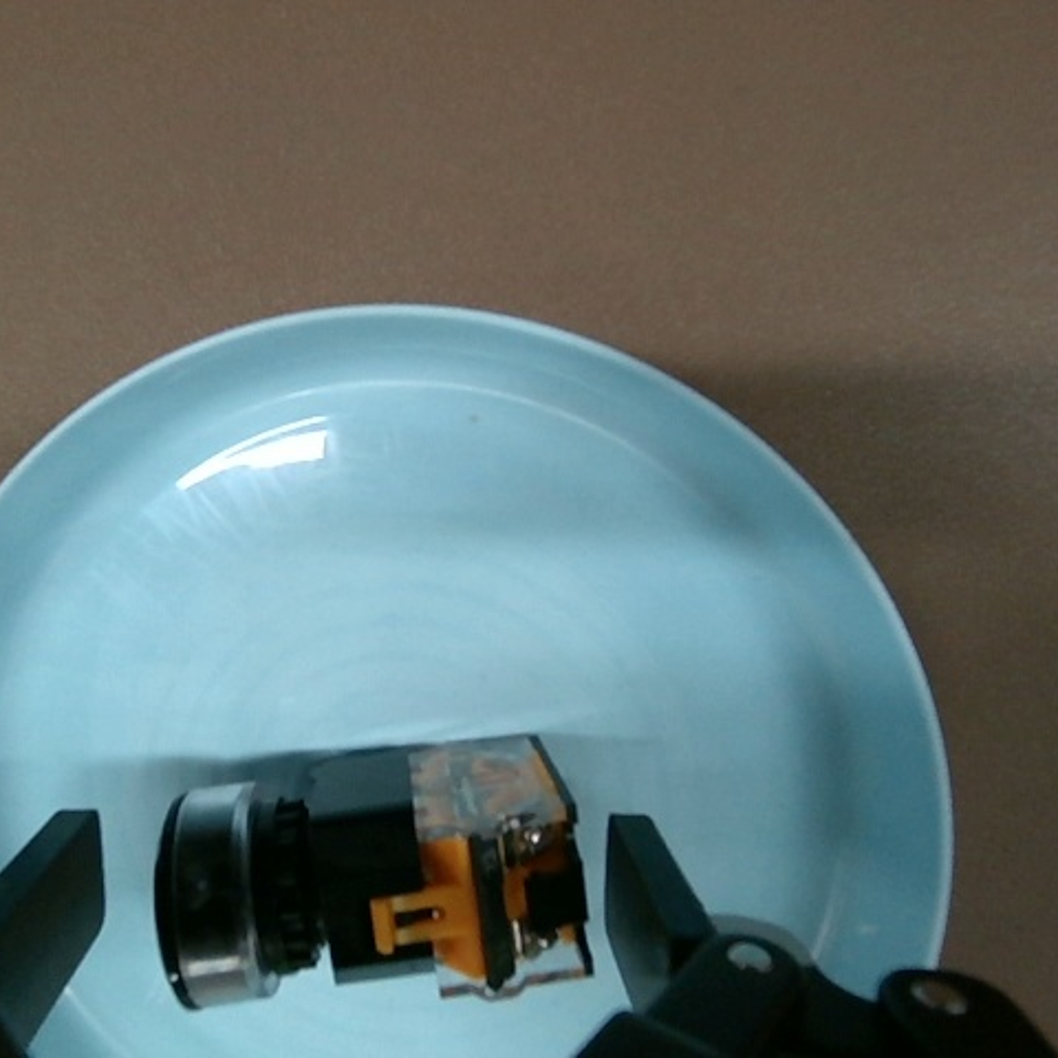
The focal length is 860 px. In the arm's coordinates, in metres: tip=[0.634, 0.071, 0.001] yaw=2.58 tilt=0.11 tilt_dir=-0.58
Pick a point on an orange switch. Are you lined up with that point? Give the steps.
Orange switch: at (378, 895)
Where the gripper would land: (354, 861)
Offset right in the image ≈ 0.009 m
Offset up in the image ≈ 0.009 m (measured in the arm's xy plane; from this camera angle, the point appears below the landing spot)
Image right, in the arm's axes = (cos(yaw), sin(yaw)) = (cos(2.58), sin(2.58)) = (-0.846, 0.533)
Image up, in the arm's axes = (-sin(yaw), cos(yaw)) = (-0.533, -0.846)
Move = offset right · image right + offset up · image up = 0.009 · (-0.846, 0.533) + 0.009 · (-0.533, -0.846) = (-0.012, -0.003) m
Target = tip + move = (0.634, 0.071) + (-0.012, -0.003) = (0.622, 0.068) m
Distance to move = √((-0.012)² + (-0.003)²) = 0.012 m
Lined up (within 0.02 m)? 0.012 < 0.02, so yes
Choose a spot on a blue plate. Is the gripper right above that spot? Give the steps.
Blue plate: at (360, 530)
Where the gripper would land: (354, 861)
Offset right in the image ≈ 0.004 m
Offset up in the image ≈ 0.064 m
Image right, in the arm's axes = (cos(yaw), sin(yaw)) = (cos(2.58), sin(2.58)) = (-0.846, 0.533)
Image up, in the arm's axes = (-sin(yaw), cos(yaw)) = (-0.533, -0.846)
Move = offset right · image right + offset up · image up = 0.004 · (-0.846, 0.533) + 0.064 · (-0.533, -0.846) = (-0.037, -0.052) m
Target = tip + move = (0.634, 0.071) + (-0.037, -0.052) = (0.597, 0.019) m
Distance to move = √((-0.037)² + (-0.052)²) = 0.064 m
Lined up (within 0.02 m)? 0.064 ≥ 0.02, so no
